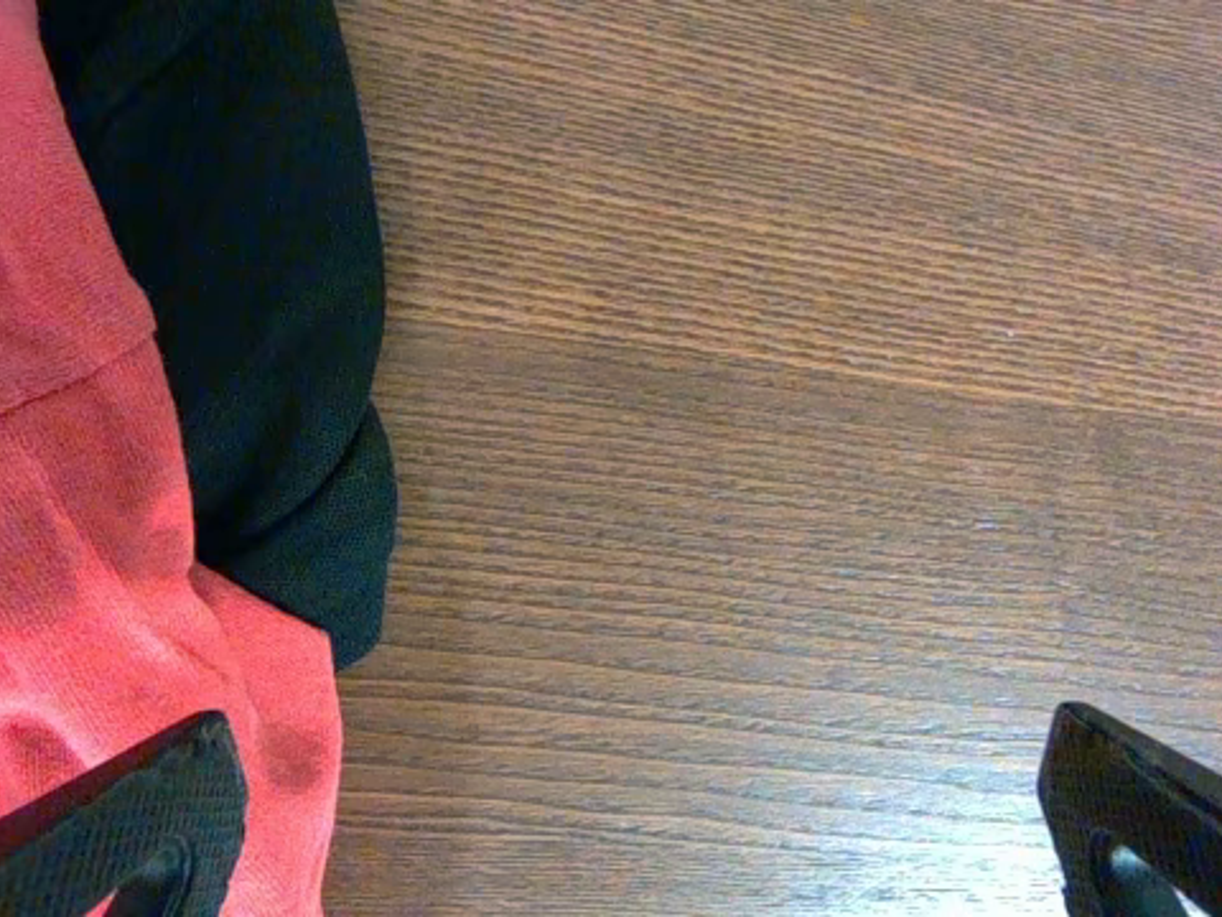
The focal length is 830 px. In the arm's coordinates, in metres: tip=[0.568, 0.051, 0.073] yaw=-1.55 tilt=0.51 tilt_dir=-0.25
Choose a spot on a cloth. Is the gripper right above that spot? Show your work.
Cloth: at (44, 635)
Where the gripper would land: (586, 634)
Gap right in the image ≈ -0.081 m
Gap up in the image ≈ 0.009 m
Image right, in the arm's axes = (cos(yaw), sin(yaw)) = (cos(-1.55), sin(-1.55)) = (0.021, -1.000)
Image up, in the arm's axes = (-sin(yaw), cos(yaw)) = (1.000, 0.021)
Move = gap right · image right + gap up · image up = -0.081 · (0.021, -1.000) + 0.009 · (1.000, 0.021) = (0.007, 0.081) m
Target = tip + move = (0.568, 0.051) + (0.007, 0.081) = (0.575, 0.132) m
Length of the move = √(0.007² + 0.081²) = 0.081 m
Lined up (within 0.02 m)? 0.081 ≥ 0.02, so no
